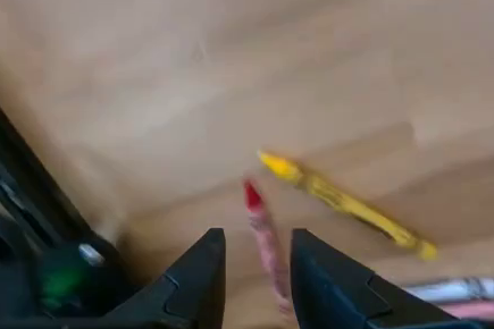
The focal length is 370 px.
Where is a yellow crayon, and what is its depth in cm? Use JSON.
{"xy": [344, 203], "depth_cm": 16.9}
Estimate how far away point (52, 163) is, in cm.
19.3
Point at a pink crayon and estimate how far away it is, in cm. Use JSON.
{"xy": [261, 224], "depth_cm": 18.6}
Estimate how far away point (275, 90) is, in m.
0.149
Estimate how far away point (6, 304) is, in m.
0.202
